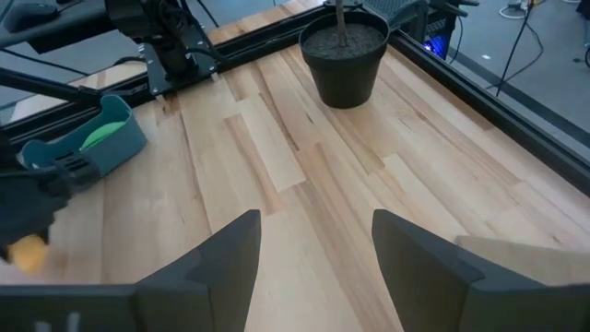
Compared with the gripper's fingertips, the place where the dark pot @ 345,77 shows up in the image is higher.
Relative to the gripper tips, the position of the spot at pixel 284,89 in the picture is higher.
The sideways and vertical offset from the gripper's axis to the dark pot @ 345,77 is 6 cm right and 3 cm up.
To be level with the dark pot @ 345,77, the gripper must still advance 31 cm.
